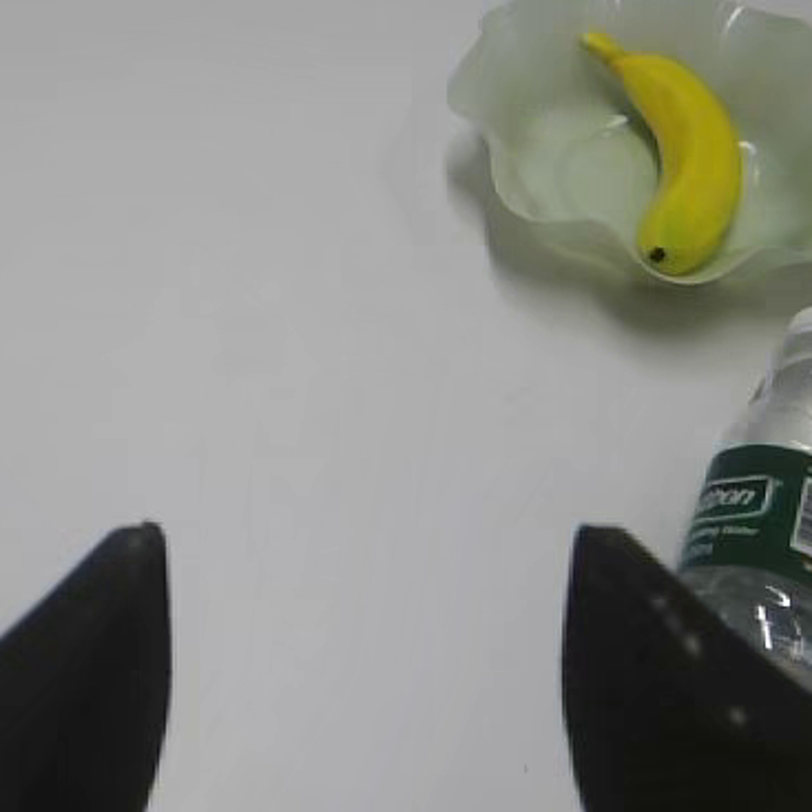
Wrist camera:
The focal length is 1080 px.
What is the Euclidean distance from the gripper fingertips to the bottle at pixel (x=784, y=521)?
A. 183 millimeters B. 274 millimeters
B
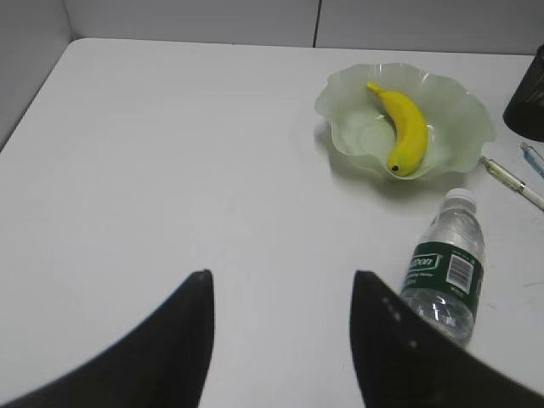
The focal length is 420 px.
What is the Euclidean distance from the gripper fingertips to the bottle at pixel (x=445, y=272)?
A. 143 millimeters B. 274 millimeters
B
